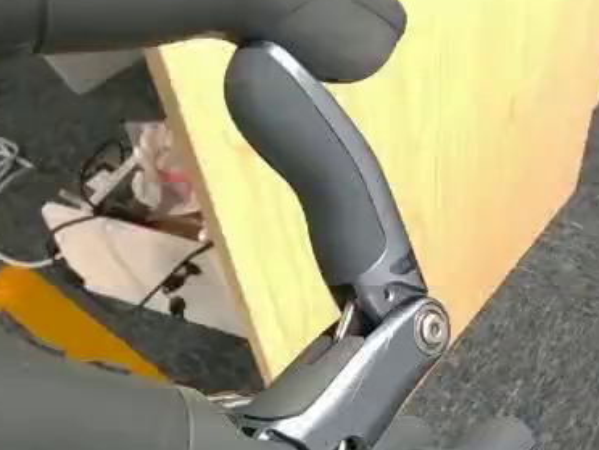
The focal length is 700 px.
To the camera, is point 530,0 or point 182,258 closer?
point 530,0

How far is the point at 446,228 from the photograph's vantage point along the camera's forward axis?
62.2cm

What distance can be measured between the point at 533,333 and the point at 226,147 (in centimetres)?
54.3

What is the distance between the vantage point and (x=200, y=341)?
847 millimetres

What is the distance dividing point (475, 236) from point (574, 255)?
22.5cm

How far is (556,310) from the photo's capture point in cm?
79.5

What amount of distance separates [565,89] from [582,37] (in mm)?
55

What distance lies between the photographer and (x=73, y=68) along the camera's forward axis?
1.185m

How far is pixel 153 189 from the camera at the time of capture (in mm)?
886

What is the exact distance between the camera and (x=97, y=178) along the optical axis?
0.901 meters

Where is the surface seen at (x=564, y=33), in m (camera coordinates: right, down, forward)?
(0.251, -0.183, 0.635)

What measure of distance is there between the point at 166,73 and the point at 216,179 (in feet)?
0.224

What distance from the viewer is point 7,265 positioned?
97.3 centimetres

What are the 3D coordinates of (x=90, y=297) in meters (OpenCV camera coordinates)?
(-0.256, 0.091, 0.917)

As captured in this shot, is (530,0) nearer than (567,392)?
Yes

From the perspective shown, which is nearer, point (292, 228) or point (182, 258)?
point (292, 228)

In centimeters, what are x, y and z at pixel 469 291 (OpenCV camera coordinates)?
(18.7, 7.2, 74.6)

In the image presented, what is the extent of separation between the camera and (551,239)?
2.815ft

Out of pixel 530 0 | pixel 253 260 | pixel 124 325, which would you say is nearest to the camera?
pixel 253 260

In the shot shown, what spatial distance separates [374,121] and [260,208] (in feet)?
0.343

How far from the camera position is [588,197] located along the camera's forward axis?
35.15 inches

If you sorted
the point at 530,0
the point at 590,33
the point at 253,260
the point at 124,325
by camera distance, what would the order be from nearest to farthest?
1. the point at 253,260
2. the point at 530,0
3. the point at 590,33
4. the point at 124,325

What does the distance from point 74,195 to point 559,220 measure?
674 mm
